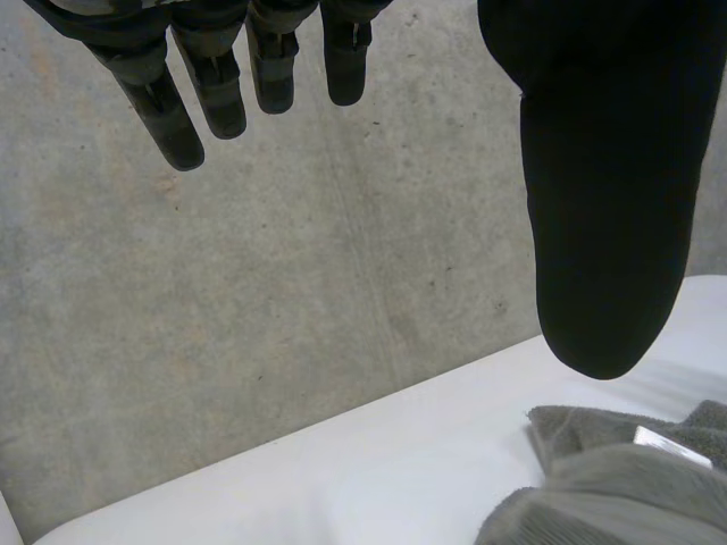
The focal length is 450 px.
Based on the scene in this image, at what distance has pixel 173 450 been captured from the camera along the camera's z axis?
0.651 meters

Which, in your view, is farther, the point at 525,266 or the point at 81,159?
the point at 525,266

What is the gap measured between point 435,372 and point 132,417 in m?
0.472

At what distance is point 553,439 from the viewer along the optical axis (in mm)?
445

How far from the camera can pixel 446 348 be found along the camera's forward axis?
2.498ft

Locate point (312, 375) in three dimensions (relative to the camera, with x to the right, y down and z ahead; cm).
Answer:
(-8.1, 15.5, 70.0)

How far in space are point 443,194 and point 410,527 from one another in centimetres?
49.1

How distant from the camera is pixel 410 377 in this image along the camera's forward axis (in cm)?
74.7

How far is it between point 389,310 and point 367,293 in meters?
0.047

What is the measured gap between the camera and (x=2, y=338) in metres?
0.585

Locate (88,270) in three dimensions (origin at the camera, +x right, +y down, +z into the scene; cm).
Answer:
(-37.9, -0.8, 60.6)

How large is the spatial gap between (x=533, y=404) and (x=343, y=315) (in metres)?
0.308

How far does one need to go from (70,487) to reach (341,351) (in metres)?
0.424

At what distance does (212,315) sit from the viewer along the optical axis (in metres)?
0.654

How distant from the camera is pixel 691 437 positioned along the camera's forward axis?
0.347 m

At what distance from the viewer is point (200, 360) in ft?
2.145

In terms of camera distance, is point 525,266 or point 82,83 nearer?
point 82,83

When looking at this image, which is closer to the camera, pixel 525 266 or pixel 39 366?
pixel 39 366

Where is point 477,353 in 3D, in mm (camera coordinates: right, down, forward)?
(197, 135, 779)

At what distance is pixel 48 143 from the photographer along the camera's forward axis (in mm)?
581

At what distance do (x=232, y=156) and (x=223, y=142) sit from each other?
22 mm
